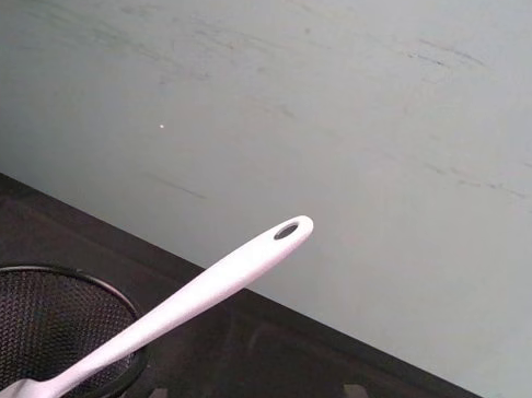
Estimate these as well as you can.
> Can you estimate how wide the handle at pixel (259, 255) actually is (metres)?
0.012 metres
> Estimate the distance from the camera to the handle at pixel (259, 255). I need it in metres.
0.162 metres
